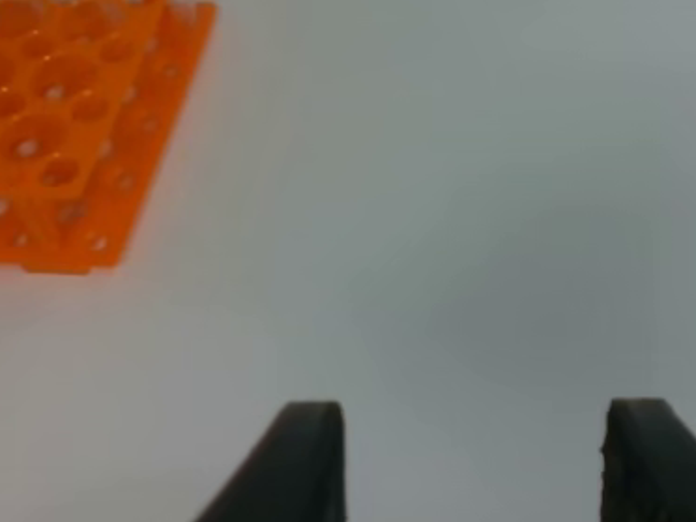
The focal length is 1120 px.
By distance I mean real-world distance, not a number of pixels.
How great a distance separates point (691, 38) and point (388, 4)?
0.480ft

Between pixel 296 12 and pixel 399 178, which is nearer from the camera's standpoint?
pixel 399 178

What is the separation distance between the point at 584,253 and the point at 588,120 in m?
0.073

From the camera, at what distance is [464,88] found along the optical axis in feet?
1.651

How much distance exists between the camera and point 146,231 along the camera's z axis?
479 mm

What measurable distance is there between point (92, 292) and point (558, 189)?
0.193 m

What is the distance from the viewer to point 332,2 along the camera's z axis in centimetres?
55.4

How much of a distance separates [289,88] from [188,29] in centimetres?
5.8

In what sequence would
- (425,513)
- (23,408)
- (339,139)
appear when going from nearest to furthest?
(425,513)
(23,408)
(339,139)

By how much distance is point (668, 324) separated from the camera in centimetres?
41.1

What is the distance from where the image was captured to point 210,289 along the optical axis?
455mm

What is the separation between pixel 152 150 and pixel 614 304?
0.686 ft

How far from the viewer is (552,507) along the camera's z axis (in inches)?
14.77

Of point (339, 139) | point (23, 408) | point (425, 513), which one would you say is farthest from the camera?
point (339, 139)

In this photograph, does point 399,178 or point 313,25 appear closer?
point 399,178

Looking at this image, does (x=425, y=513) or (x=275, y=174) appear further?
(x=275, y=174)

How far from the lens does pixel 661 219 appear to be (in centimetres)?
44.1

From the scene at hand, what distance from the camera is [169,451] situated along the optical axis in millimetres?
413

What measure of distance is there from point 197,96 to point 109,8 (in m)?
0.056

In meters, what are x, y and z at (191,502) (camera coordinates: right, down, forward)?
(-0.053, 0.082, 0.398)

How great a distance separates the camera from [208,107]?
0.520 meters

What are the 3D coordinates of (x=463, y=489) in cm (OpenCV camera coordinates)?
(3.9, 7.7, 38.5)

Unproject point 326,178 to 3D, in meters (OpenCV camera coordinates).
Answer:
(-0.009, -0.035, 0.481)
